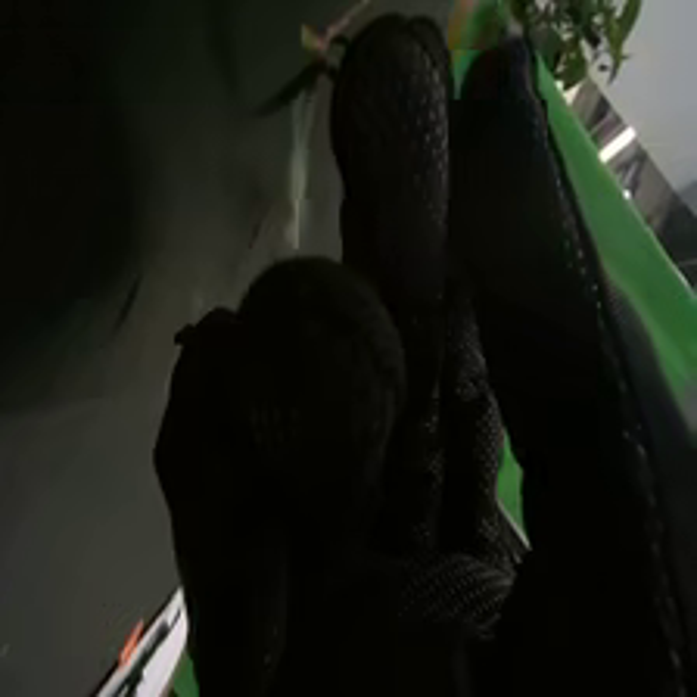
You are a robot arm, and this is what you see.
Check whether the spot at pixel (76, 642) lies at a greater depth than the spot at pixel (147, 654).
Answer:
nope
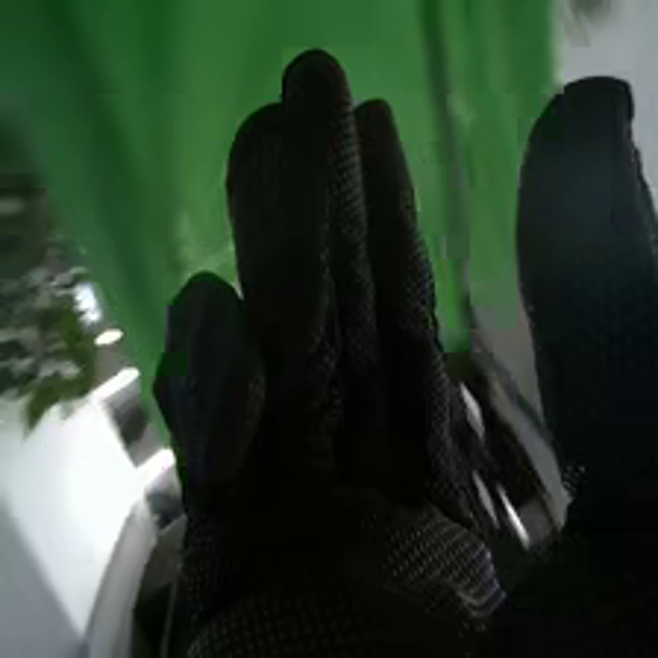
Check whether the spot at pixel (242, 77) lies at a greater depth than the spot at pixel (33, 612).
Answer:
nope
